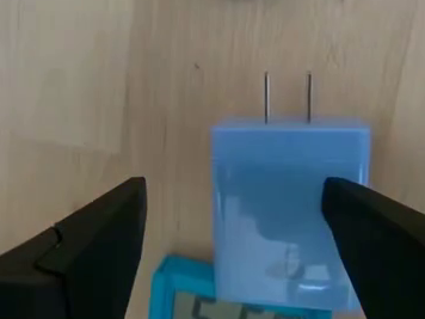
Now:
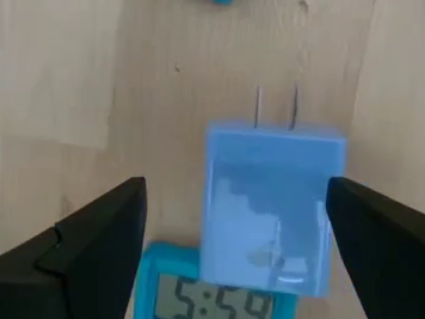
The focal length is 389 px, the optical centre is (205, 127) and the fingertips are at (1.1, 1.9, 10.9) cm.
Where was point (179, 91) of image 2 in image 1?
[198, 90]
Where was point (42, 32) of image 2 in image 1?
[49, 29]
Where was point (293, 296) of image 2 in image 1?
[325, 313]
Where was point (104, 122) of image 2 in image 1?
[116, 124]
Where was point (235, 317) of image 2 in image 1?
out of view
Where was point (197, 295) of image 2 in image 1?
[217, 316]
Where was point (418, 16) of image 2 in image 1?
out of view
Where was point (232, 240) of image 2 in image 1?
[247, 251]
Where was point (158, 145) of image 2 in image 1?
[175, 149]
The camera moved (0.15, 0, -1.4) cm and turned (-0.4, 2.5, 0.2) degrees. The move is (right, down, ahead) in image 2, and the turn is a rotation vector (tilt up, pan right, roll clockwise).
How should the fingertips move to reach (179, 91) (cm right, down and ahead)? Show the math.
In image 1: (198, 90)
Lens distortion: small
With the camera's turn undone = (198, 90) rotated by (0.4, -2.5, -0.2) degrees = (181, 87)
Shift in y = 87 - 91 = -4 px, too small to triangulate
Estimated depth ~ 14.6 cm
Right of the camera = (x - centre x) * depth / focal length = (179 - 205) * 14.6 / 389 = -1.0 cm
Down from the camera = (y - centre y) * depth / focal length = (91 - 127) * 14.6 / 389 = -1.4 cm
Offset = (right, down, depth) - fingertips = (-1.0, -1.4, 14.6) - (1.1, 1.9, 10.9) = (-2.1, -3.3, 3.7) cm
Would the fingertips close on that exact spot? no
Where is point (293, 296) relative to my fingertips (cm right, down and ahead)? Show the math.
In image 1: (325, 313)
Lens distortion: small
With the camera's turn undone = (325, 313) rotated by (0.4, -2.5, -0.2) degrees = (307, 307)
Shift in x = 307 - 293 = 14 px
Pixels from centre = 307 - 205 = 102 px
Depth = (focal length * move right - pixels from centre * move ahead) / shift = (389 * 0.15 - 102 * (-1.4)) / 14 = (58.35 - (-142.8)) / 14 = 201.15 / 14 = 14.4 cm
Right of the camera = (x - centre x) * depth / focal length = (293 - 205) * 14.4 / 389 = 3.3 cm
Down from the camera = (y - centre y) * depth / focal length = (296 - 127) * 14.4 / 389 = 6.3 cm
Offset = (right, down, depth) - fingertips = (3.3, 6.3, 14.4) - (1.1, 1.9, 10.9) = (2.2, 4.4, 3.5) cm
Would the fingertips close on that exact spot? no
